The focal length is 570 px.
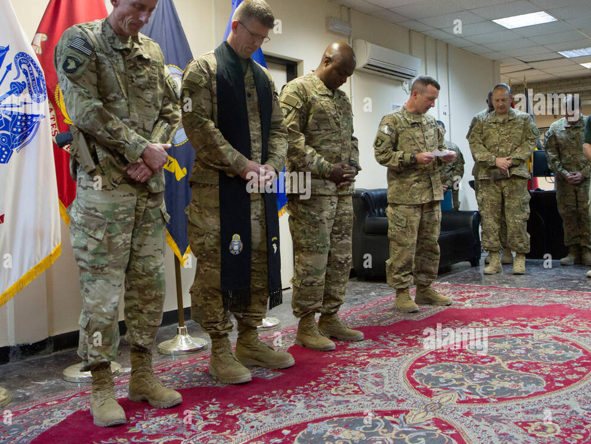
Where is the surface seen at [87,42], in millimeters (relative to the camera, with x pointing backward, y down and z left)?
(-2067, -663, 769)

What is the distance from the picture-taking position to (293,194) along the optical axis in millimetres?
3065

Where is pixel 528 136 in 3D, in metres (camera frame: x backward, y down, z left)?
(-5.49, -0.82, -2.23)

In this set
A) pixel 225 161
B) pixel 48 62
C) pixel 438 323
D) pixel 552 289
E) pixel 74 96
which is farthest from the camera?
pixel 552 289

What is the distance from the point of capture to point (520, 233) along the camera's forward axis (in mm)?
5603

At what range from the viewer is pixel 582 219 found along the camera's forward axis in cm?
607

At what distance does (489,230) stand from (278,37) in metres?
2.80

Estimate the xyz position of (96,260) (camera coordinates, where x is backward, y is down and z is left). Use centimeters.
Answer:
(-209, 14, 74)

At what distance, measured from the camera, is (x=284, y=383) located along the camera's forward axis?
2566 millimetres

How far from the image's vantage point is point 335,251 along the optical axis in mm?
3193

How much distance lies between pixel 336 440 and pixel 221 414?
493mm

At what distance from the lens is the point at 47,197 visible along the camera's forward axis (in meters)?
2.84

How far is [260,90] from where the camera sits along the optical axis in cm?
266

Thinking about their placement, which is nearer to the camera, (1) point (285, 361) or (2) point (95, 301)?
(2) point (95, 301)

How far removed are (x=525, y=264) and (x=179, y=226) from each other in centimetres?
435

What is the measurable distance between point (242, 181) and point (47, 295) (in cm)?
176

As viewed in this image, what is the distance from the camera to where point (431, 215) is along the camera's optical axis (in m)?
4.06

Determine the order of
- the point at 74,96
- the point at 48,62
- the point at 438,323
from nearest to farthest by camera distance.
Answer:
1. the point at 74,96
2. the point at 48,62
3. the point at 438,323

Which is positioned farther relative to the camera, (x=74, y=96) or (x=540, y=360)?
(x=540, y=360)

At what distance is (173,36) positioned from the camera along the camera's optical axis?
360cm

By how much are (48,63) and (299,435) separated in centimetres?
232

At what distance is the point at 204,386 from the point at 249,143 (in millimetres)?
1114
